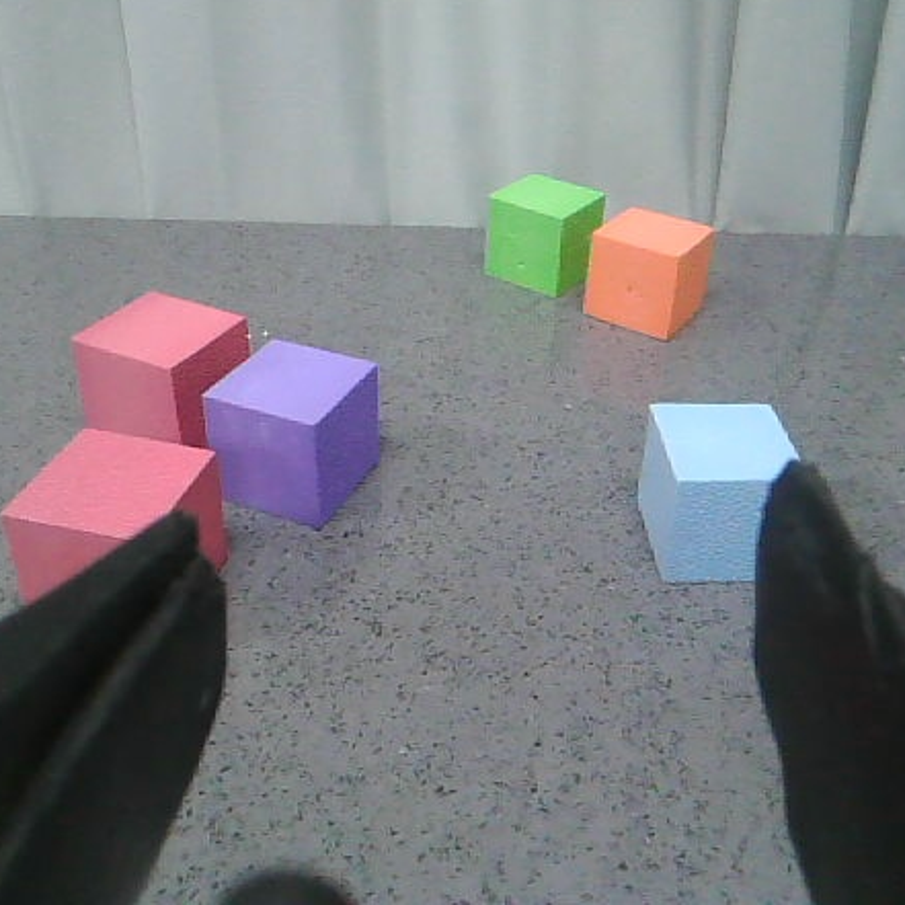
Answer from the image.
<question>check: width of the orange cube at <649, 263> < 100 mm? True or false?</question>
<answer>True.</answer>
<question>38 mm wide hole, the purple cube at <294, 413> pass or not
True or false?</question>
<answer>False.</answer>
<question>Which lies at a shorter distance from the camera: the purple cube at <294, 413> or the orange cube at <649, 263>?</question>
<answer>The purple cube.</answer>
